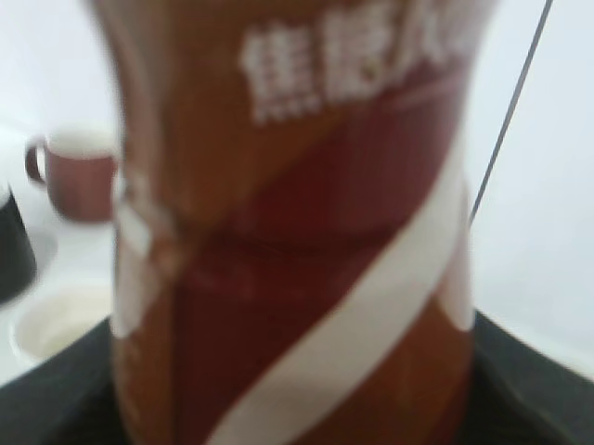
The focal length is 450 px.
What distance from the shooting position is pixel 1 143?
0.599 metres

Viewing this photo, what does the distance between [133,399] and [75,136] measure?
0.429 metres

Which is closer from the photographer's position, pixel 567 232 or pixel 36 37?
pixel 567 232

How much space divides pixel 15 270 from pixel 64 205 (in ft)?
0.315

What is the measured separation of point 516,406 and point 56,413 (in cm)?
6.2

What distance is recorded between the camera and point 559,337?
0.407 metres

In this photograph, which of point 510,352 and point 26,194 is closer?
point 510,352

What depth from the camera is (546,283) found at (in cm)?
41.0

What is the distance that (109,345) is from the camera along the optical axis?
82mm

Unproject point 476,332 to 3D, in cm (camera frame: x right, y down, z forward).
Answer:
(3.3, 2.3, 8.5)

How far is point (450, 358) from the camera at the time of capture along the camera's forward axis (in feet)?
0.271

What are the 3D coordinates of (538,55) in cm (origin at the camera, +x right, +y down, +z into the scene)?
(17.6, -11.0, 33.7)

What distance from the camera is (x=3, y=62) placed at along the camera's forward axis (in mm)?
580

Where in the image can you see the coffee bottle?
[298, 232]

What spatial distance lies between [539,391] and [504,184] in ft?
1.189

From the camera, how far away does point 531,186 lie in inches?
15.22

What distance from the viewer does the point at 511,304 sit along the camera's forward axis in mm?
421

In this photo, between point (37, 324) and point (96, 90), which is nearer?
point (37, 324)
